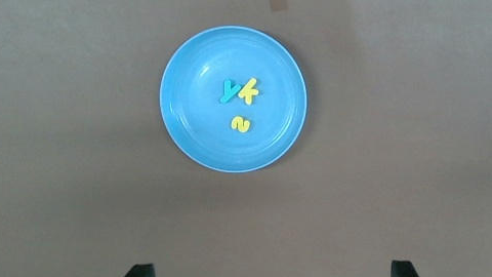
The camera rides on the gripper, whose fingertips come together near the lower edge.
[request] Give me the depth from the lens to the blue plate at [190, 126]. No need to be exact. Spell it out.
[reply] Fifty-five centimetres
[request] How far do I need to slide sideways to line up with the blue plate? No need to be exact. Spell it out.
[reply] Fourteen centimetres to the left
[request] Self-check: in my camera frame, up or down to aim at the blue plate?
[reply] Up
